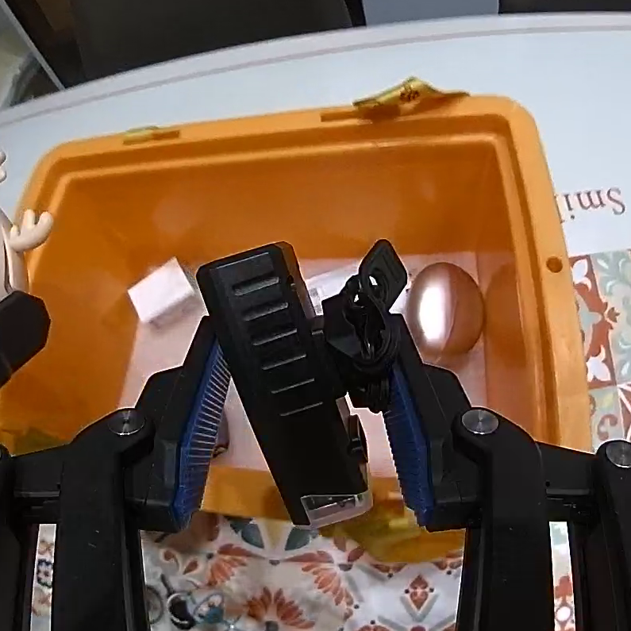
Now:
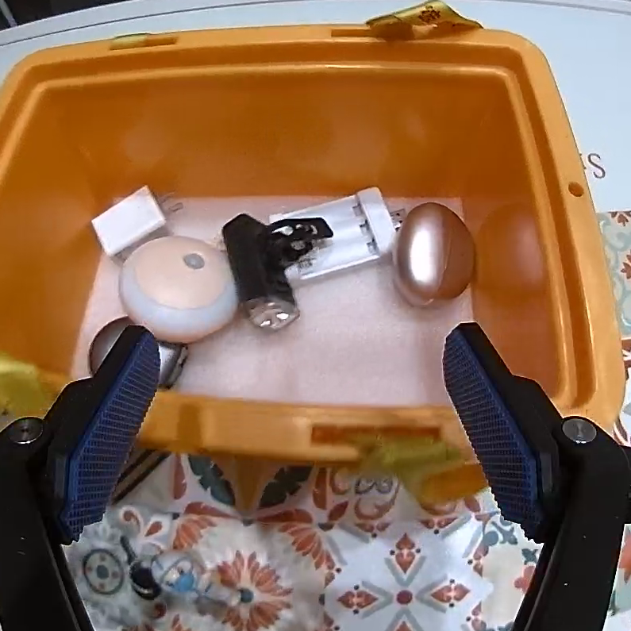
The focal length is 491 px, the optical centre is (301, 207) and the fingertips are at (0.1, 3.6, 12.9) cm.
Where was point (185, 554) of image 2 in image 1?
[217, 589]
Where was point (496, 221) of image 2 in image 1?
[501, 277]
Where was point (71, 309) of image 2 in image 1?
[113, 372]
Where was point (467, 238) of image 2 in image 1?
[475, 294]
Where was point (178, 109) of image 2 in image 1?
[192, 193]
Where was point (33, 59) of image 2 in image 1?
[57, 153]
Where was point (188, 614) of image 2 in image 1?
out of view
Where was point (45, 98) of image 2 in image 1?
[71, 188]
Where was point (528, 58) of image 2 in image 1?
[514, 121]
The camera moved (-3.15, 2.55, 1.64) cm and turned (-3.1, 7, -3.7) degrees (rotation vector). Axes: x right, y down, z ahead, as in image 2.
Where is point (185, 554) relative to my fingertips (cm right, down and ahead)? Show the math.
Same point in image 1: (217, 589)
Lens distortion: too large to triangulate
Estimated depth ≈ 23.4 cm
Right of the camera ≈ -6.9 cm
Down from the camera ≈ 20.8 cm
Offset = (right, down, depth) − fingertips = (-6.9, 20.8, 23.4) − (0.1, 3.6, 12.9) = (-7.0, 17.2, 10.5) cm
Would closing now pinch that exact spot? no
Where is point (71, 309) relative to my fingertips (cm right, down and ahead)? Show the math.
Same point in image 1: (113, 372)
Lens distortion: significant, but it mostly cancels in the depth
With the camera's turn undone = (113, 372) rotated by (3.1, -7, 3.7) degrees = (34, 337)
Disparity in x = 34 − 71 = -37 px
Pixels from centre = 34 − 301 = -267 px
Depth = (focal length × move right − pixels from centre × move ahead) / disparity = (491 × (-3.15) − (-267) × 1.64) / (-37) = (-1546.65 − (-437.88)) / (-37) = -1108.77 / (-37) = 30.0 cm
Right of the camera ≈ -15.5 cm
Down from the camera ≈ 6.9 cm
Offset = (right, down, depth) − fingertips = (-15.5, 6.9, 30.0) − (0.1, 3.6, 12.9) = (-15.6, 3.3, 17.1) cm
Would closing now pinch that exact spot? no
